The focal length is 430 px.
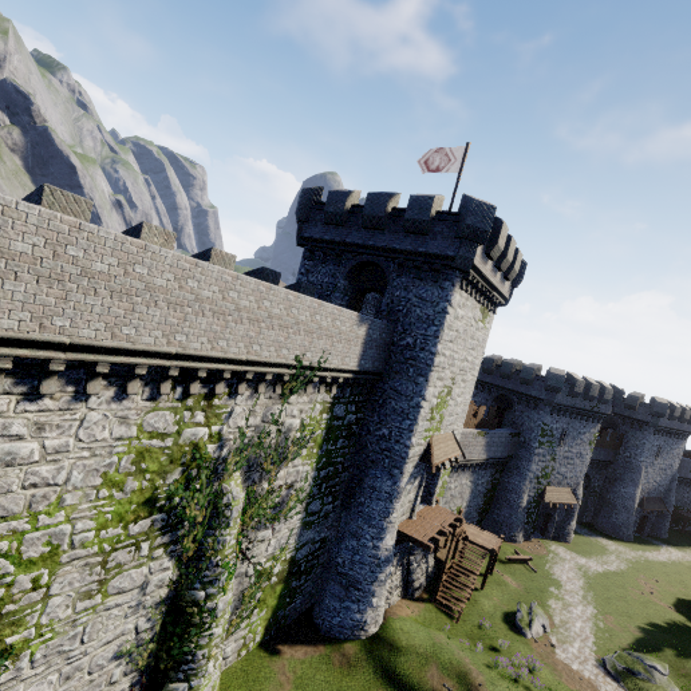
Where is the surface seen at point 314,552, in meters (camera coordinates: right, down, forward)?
(-1.67, 10.96, 22.11)

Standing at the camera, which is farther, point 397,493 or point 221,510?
point 397,493

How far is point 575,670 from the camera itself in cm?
2461

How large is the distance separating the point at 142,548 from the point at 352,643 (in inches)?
547

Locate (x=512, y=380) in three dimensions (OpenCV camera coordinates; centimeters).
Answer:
(1729, 377, 4456)

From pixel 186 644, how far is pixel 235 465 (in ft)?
20.4

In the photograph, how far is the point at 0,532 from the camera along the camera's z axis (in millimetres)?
9288

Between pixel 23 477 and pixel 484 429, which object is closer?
pixel 23 477

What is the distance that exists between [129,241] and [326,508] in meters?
16.9

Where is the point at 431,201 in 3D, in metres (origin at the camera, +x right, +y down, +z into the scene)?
(4.22, -7.01, 21.42)

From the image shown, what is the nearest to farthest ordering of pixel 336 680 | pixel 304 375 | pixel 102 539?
1. pixel 102 539
2. pixel 304 375
3. pixel 336 680

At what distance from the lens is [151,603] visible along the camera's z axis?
13473 millimetres

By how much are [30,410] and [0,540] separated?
9.99 feet

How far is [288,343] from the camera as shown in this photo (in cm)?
1553

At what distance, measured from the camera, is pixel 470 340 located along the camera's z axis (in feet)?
86.1

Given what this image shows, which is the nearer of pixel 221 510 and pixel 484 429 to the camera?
pixel 221 510

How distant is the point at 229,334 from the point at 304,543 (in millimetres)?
13099

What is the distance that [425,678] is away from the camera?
787 inches

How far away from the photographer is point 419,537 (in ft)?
73.3

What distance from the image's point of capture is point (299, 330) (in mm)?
15884

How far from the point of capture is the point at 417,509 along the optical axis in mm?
24771

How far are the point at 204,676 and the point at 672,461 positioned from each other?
61.8m

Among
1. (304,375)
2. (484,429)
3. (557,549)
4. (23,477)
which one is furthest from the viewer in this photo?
(557,549)
